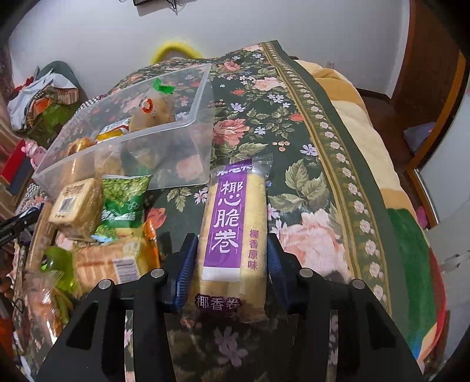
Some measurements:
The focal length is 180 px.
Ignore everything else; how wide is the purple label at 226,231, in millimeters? 21
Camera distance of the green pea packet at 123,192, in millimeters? 143
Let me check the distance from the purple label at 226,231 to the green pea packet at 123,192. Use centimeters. 10.3
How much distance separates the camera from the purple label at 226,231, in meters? 0.107
